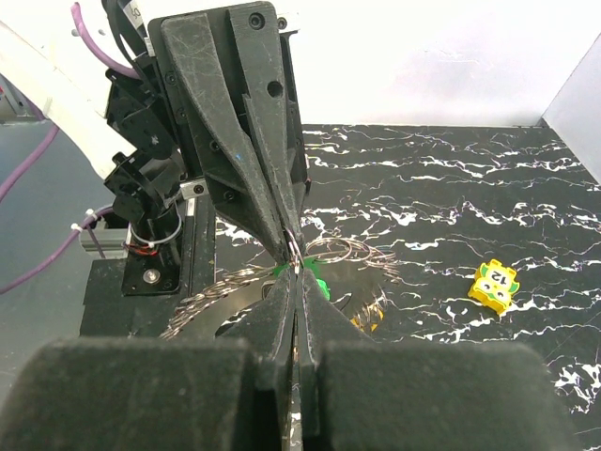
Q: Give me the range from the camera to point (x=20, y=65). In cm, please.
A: 33.4
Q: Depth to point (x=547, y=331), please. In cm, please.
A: 48.2
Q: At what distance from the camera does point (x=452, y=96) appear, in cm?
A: 75.2
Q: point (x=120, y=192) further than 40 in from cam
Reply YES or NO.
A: NO.
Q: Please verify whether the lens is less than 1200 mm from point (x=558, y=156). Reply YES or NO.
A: YES.
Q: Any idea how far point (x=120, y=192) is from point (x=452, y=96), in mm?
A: 662
